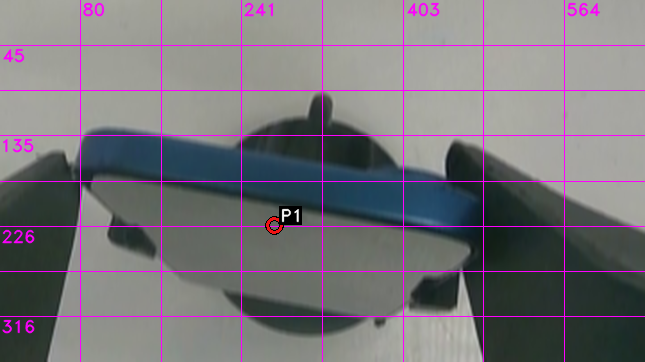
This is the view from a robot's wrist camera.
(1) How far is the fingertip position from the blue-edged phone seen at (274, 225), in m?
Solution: 0.013 meters
